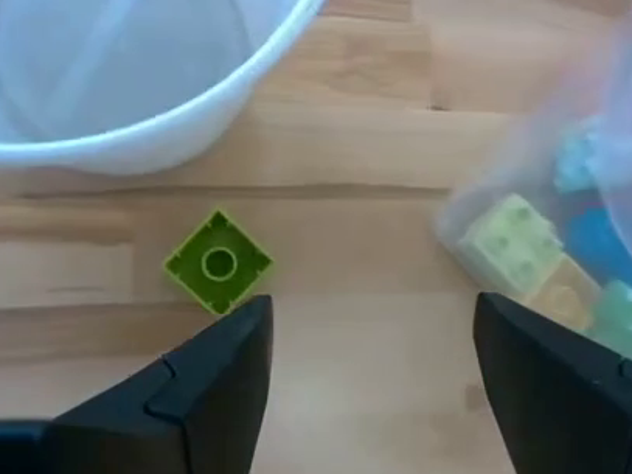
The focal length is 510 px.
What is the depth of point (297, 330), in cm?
22.2
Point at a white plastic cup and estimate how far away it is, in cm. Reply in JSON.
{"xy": [75, 55], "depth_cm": 21.3}
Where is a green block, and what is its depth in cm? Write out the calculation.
Pixel: (216, 266)
Endpoints: (191, 294), (245, 236)
Span in pixels = √((245 − 191)² + (294 − 236)²) = 79 px
Physical span ≈ 3.0 cm
Depth = focal length × physical span / span in pixels = 510 × 3.0 / 79 = 19.4 cm
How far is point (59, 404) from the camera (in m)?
0.200
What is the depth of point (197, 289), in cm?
19.4
